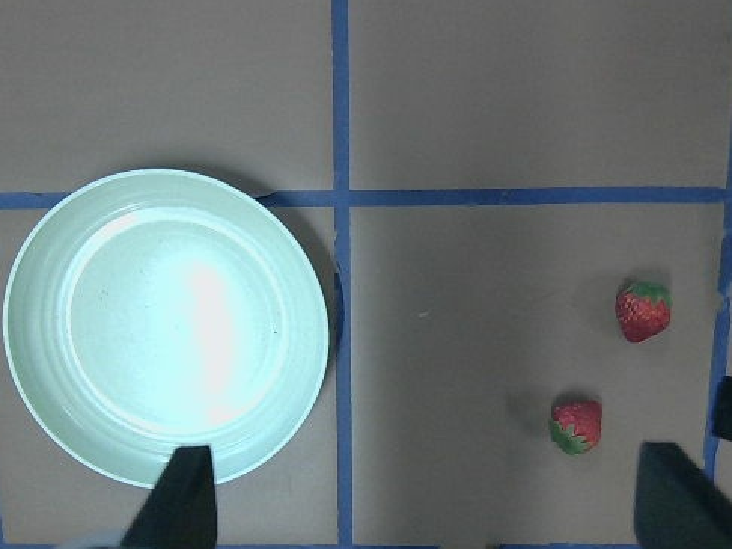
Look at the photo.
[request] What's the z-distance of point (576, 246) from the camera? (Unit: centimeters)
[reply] 43.1 centimeters
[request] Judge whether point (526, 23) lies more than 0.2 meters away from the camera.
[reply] yep
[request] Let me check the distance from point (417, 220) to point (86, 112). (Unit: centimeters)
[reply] 21.0 centimeters
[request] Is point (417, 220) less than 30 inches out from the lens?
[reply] yep
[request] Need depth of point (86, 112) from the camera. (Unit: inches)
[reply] 16.8 inches
